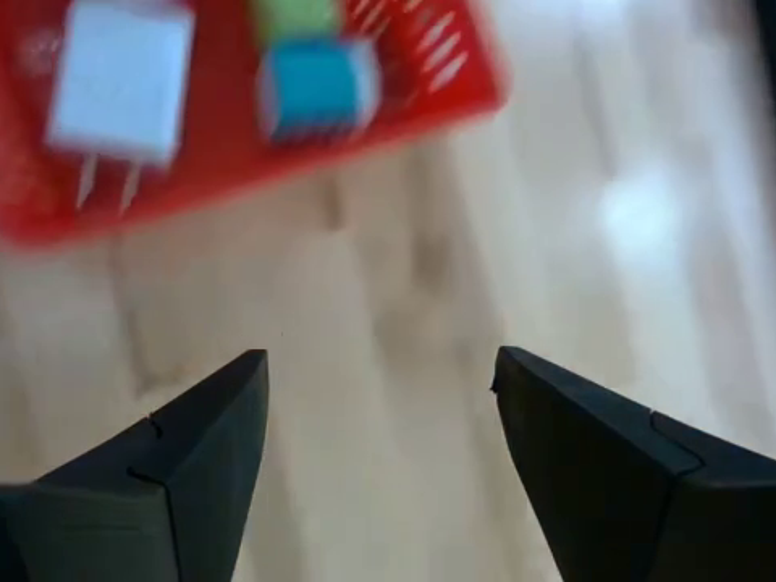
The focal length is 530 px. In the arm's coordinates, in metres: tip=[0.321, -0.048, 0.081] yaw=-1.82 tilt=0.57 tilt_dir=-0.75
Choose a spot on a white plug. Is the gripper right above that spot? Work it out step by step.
White plug: pixel (122, 88)
Where the gripper would land: (299, 371)
Offset right in the picture ≈ -0.063 m
Offset up in the picture ≈ 0.086 m
Picture right, in the arm's axes = (cos(yaw), sin(yaw)) = (cos(-1.82), sin(-1.82)) = (-0.247, -0.969)
Picture up, in the arm's axes = (-sin(yaw), cos(yaw)) = (0.969, -0.247)
Move = offset right × picture right + offset up × picture up = -0.063 × (-0.247, -0.969) + 0.086 × (0.969, -0.247) = (0.099, 0.040) m
Goal = tip + move = (0.321, -0.048) + (0.099, 0.040) = (0.420, -0.008) m
Distance to move = √(0.099² + 0.040²) = 0.107 m
Lined up (within 0.02 m)? 0.107 ≥ 0.02, so no
